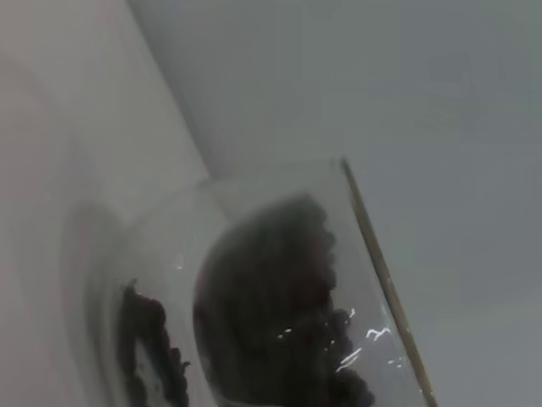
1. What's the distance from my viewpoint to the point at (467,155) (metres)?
0.536 metres
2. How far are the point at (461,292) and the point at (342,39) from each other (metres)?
0.199 metres
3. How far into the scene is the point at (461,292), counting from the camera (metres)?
0.588 metres
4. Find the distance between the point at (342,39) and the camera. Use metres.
0.490 metres
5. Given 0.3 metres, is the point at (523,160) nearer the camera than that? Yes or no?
no
